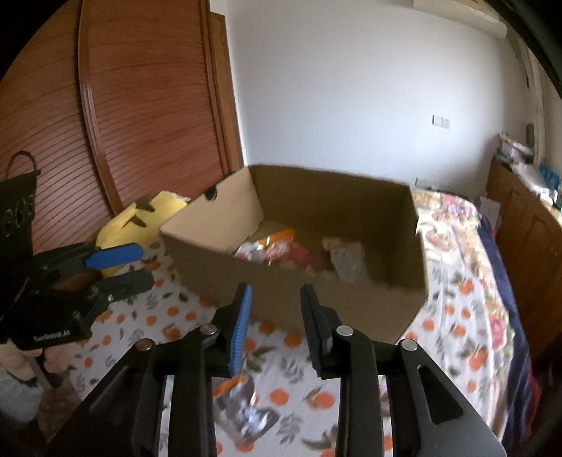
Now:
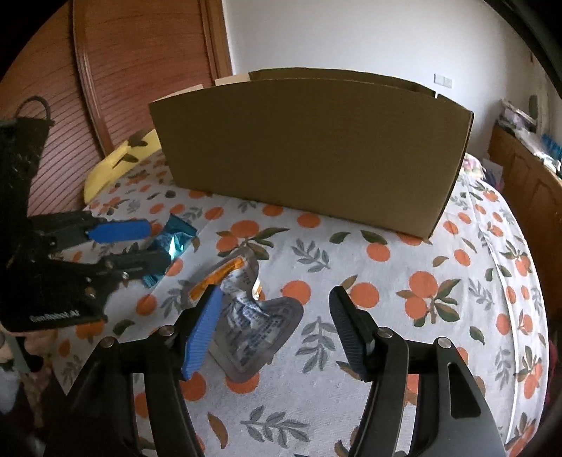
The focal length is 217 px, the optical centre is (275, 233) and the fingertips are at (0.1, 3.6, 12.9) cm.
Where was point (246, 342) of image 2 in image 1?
[246, 428]
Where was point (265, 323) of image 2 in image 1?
[257, 420]
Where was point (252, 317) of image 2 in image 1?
[249, 416]
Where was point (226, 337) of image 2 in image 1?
[234, 423]
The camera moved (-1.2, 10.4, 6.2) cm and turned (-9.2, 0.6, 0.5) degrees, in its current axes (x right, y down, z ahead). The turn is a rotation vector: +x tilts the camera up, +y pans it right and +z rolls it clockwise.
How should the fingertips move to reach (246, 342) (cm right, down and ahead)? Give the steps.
Match in image 1: (246, 428)
Lens distortion: too large to triangulate
Depth ~ 11.6 cm
Right of the camera ~ -1.7 cm
Down from the camera ~ 6.5 cm
From the fingertips = (right, down, depth) - fingertips = (-1.7, 6.5, 11.6) - (0.1, 3.6, 12.9) = (-1.8, 2.9, -1.3) cm
Would the fingertips close on that exact spot? no
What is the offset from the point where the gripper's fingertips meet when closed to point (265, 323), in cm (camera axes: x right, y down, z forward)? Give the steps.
Match in image 1: (257, 420)
Lens distortion: too large to triangulate
Depth ~ 11.9 cm
Right of the camera ~ -0.6 cm
Down from the camera ~ 5.3 cm
From the fingertips = (right, down, depth) - fingertips = (-0.6, 5.3, 11.9) - (0.1, 3.6, 12.9) = (-0.7, 1.7, -1.0) cm
Would the fingertips close on that exact spot? maybe
